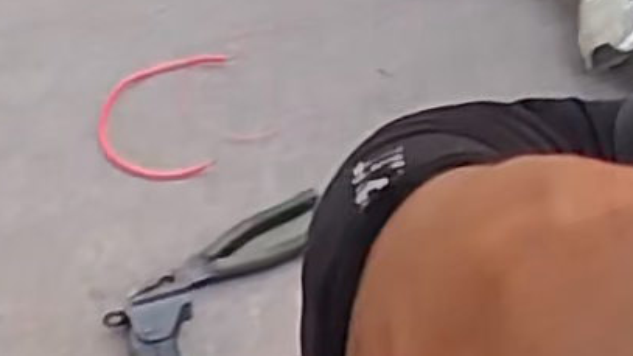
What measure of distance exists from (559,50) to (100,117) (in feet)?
1.60

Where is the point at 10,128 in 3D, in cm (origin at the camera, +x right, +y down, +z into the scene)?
(-30.4, -5.0, 105.7)

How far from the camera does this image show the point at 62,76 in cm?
110.1

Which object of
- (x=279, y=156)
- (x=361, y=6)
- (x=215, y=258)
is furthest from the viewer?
(x=361, y=6)

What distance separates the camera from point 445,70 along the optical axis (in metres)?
1.12

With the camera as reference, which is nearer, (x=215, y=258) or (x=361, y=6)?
(x=215, y=258)

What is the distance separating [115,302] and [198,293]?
0.228 feet

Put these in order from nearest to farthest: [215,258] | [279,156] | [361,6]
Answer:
1. [215,258]
2. [279,156]
3. [361,6]

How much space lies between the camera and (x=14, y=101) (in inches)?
42.48

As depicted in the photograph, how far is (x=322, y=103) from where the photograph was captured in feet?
3.56

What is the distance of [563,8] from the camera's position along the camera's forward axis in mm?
1142

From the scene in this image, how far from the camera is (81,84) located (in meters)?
1.09

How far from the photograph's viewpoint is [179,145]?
1.03m

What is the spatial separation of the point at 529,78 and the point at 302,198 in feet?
0.99

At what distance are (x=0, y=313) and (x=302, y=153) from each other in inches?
12.45

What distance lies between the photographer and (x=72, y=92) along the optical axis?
1.08 m

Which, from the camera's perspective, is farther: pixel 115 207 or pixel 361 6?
pixel 361 6

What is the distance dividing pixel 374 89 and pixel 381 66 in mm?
31

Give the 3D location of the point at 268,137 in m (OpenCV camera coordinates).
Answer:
(-0.047, -0.040, 1.043)

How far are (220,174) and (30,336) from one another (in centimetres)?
22.9

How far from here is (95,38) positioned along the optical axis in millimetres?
1128

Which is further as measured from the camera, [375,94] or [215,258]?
[375,94]

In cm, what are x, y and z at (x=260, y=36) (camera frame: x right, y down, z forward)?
(-6.0, -15.2, 113.3)
